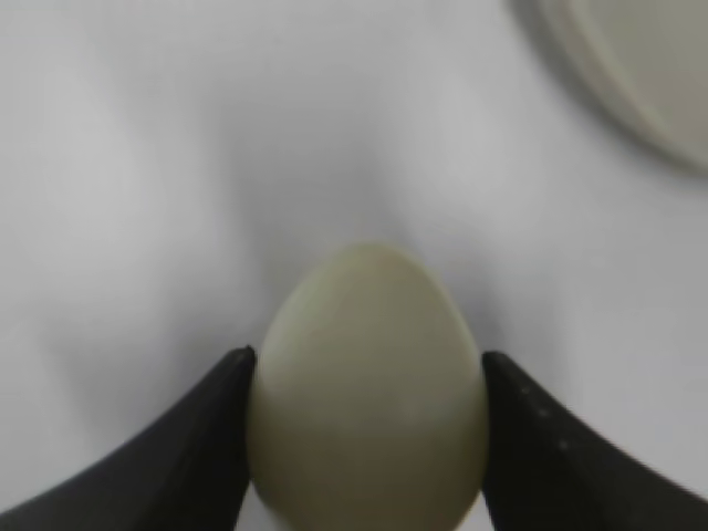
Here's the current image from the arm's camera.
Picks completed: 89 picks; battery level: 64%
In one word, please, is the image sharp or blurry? Blurry
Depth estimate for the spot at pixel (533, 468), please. 8.5 cm.
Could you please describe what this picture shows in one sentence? A blurry close-up shows a pale, egg-shaped object between two dark gripper fingers above a whitish surface, with part of a pale, round-edged item in the upper right corner.
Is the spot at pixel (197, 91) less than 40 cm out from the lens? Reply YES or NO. YES
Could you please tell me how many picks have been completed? 89 picks
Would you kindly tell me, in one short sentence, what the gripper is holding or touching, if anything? The gripper's dark fingers appear to be holding a pale, egg-shaped object.
